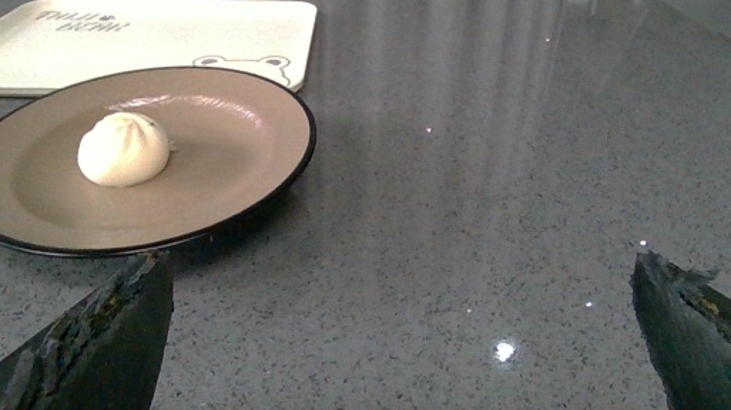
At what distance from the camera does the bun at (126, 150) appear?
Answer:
Close to 35.9 centimetres.
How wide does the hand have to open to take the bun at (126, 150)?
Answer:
Somewhere near 5.7 centimetres.
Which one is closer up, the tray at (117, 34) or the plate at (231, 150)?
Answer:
It looks like the plate is nearer.
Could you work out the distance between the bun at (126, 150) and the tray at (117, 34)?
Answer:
Best guess: 35.6 centimetres.
